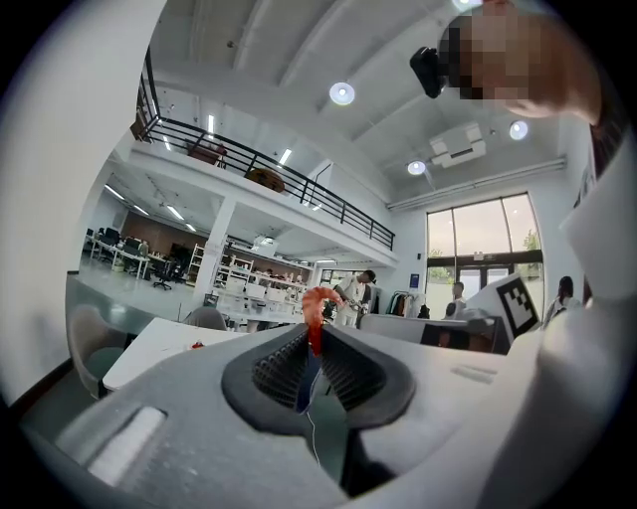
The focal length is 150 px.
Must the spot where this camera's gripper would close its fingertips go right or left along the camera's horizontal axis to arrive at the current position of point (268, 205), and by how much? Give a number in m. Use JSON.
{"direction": "left", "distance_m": 0.964}

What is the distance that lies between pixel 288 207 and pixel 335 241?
1421mm

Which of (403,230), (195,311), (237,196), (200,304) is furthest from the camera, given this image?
(403,230)

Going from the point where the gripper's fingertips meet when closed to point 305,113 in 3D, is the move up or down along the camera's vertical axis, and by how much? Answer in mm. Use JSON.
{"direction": "up", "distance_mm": 4188}

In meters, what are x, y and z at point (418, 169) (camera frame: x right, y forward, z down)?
(3.082, 3.686, -2.521)

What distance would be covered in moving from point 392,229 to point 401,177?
2.163 meters

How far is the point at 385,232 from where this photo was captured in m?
5.380

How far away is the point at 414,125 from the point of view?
3.182 meters

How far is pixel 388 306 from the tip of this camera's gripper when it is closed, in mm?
5262

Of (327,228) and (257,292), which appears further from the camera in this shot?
(327,228)

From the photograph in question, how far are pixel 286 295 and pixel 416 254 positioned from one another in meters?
4.555

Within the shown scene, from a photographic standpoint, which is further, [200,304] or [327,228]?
[327,228]

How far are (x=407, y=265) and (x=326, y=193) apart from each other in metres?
3.723

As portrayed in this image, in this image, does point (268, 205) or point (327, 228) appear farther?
point (327, 228)

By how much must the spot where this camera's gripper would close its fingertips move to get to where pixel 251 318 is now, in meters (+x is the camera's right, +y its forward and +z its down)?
(-1.272, 2.538, 1.233)

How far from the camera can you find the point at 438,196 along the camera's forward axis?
161.88 inches

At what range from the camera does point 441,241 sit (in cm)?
427.7

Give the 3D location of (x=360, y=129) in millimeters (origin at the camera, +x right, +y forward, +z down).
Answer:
(1422, 3925, -3958)

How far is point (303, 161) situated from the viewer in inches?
213.33

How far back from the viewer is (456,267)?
3686 mm

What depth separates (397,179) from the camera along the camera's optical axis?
17.719 ft

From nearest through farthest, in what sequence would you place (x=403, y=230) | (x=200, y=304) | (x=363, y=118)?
(x=200, y=304)
(x=363, y=118)
(x=403, y=230)

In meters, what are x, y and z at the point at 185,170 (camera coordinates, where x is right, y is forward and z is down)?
(-2.385, 2.015, -1.504)

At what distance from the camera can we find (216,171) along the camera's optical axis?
7.396ft

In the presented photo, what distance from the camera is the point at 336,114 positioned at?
3.601 meters

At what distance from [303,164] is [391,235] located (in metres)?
4.523

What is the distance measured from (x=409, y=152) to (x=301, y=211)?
4449mm
